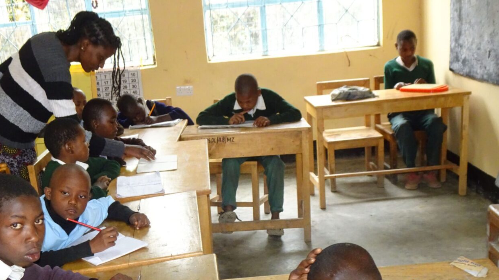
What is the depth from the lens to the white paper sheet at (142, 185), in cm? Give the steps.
Edge pixels: (116, 187), (162, 182)
Actual span parallel to the image plane ~ 22.1 cm
Span in the image = sqrt((162 - 116)**2 + (187 - 182)**2) = 46 px
Focal length ~ 570 px
Depth = focal length * actual span / span in the image = 570 * 22.1 / 46 = 273.8 cm
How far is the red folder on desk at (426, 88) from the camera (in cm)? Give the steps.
Edge pixels: (399, 88), (448, 88)
Actual span parallel to the image plane ~ 39.4 cm
Span in the image = 448 - 399 = 49 px
Depth = focal length * actual span / span in the image = 570 * 39.4 / 49 = 458.3 cm
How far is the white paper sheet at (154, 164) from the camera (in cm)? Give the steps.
Edge pixels: (137, 165), (177, 162)
Actual span parallel to the image plane ~ 22.1 cm
Span in the image = sqrt((177 - 137)**2 + (165 - 162)**2) = 40 px
Depth = focal length * actual span / span in the image = 570 * 22.1 / 40 = 314.9 cm
